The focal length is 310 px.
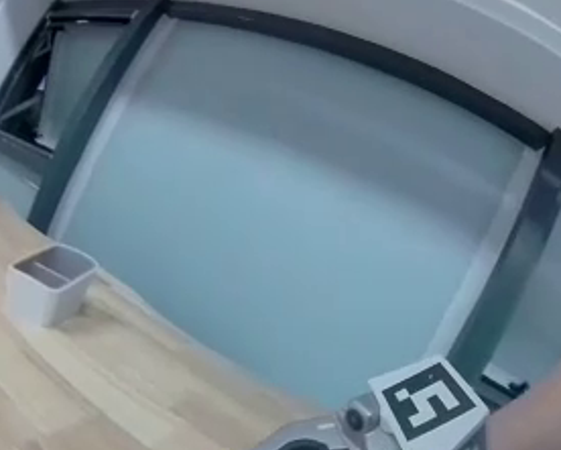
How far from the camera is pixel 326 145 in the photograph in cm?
110.0

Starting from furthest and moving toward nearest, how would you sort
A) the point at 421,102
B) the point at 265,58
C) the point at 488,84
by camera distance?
the point at 265,58 > the point at 421,102 > the point at 488,84

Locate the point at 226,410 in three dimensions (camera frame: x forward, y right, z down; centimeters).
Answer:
(39.5, -8.5, 26.9)

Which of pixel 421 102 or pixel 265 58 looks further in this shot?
pixel 265 58

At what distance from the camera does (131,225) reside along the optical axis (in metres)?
1.212

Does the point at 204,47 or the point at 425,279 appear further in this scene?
the point at 204,47

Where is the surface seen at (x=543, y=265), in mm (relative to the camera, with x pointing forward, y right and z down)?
(901, 956, 92)

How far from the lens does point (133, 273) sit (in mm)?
1167

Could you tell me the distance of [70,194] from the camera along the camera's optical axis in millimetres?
1315

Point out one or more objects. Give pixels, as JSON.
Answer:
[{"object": "small white tray", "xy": [51, 286]}]

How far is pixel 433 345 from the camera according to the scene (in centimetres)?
87.0

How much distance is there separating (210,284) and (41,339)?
29.50 inches

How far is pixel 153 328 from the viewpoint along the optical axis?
56.6 cm

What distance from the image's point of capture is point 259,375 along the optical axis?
0.975m

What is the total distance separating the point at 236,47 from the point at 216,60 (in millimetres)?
97

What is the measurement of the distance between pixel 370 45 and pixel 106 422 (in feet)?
4.292

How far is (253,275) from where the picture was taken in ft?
3.459

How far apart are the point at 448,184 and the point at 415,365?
934 mm
